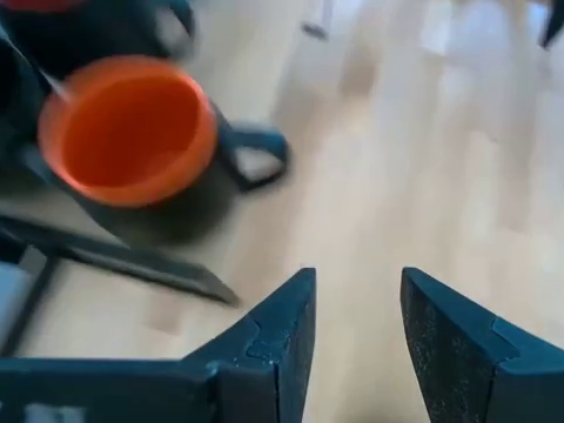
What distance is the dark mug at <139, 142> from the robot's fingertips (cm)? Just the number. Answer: 18.8
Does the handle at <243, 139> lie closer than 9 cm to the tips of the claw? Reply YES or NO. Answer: NO
